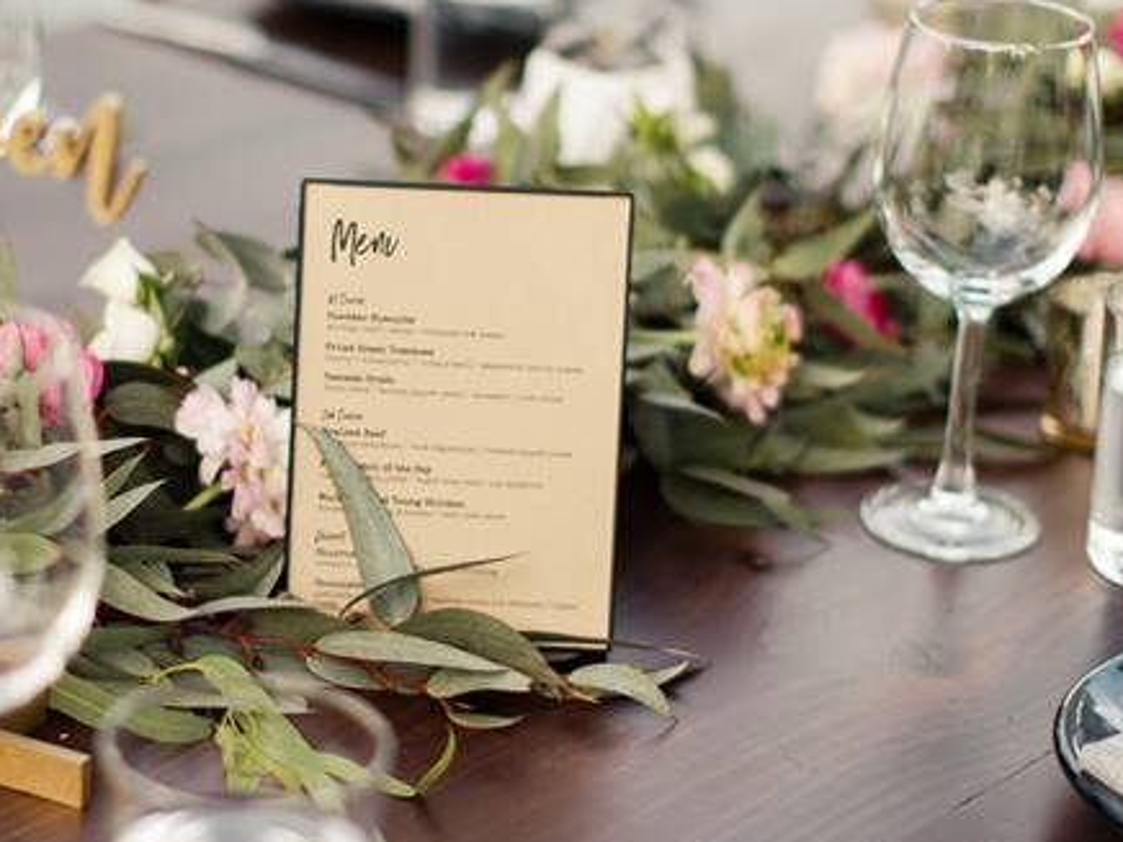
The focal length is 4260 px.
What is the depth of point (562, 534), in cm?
145.4
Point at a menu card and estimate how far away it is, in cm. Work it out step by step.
Position in the image: (464, 392)
Endpoints: (434, 186), (506, 619)
Apparent size = √((506 − 434)² + (619 − 186)²) = 439 px
Real size ≈ 14.9 cm
Depth = focal length × real size / apparent size = 4260 × 14.9 / 439 = 144.6 cm
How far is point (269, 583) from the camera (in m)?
1.473
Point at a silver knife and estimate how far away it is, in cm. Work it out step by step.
Position in the image: (256, 52)
Endpoints: (109, 11), (397, 96)
Apparent size = √((397 − 109)² + (96 − 11)²) = 300 px
Real size ≈ 15.1 cm
Depth = focal length × real size / apparent size = 4260 × 15.1 / 300 = 214.4 cm
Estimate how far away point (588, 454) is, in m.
1.447
